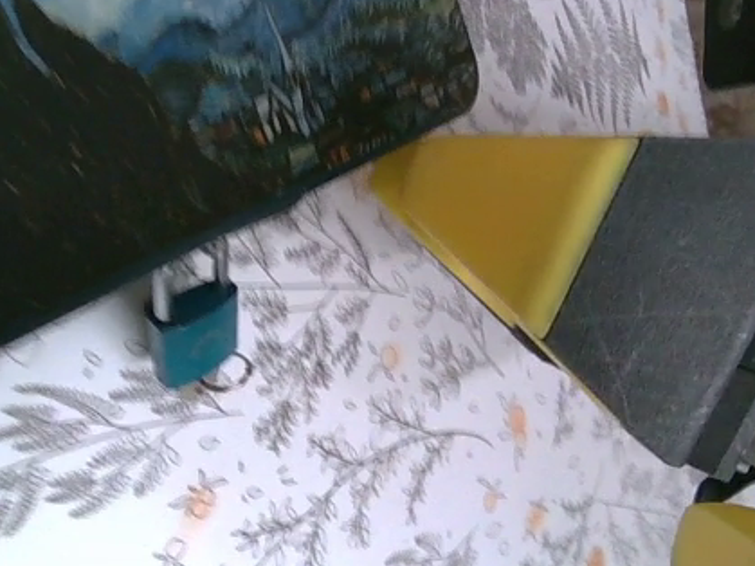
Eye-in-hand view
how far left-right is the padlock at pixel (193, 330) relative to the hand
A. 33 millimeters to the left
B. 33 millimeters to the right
A
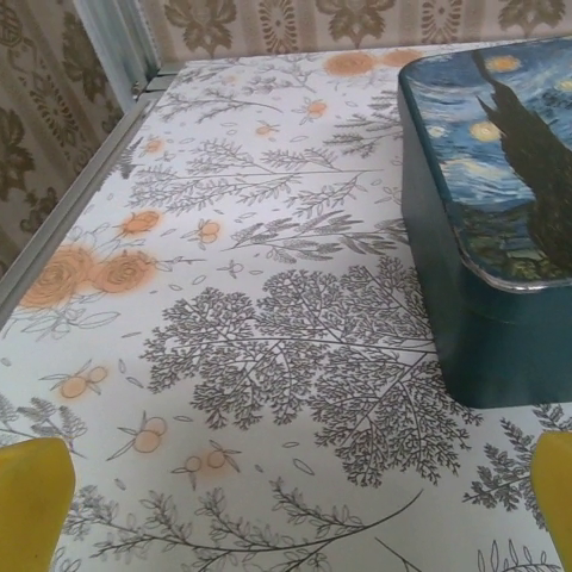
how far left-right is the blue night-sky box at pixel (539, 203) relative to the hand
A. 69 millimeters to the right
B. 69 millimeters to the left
A
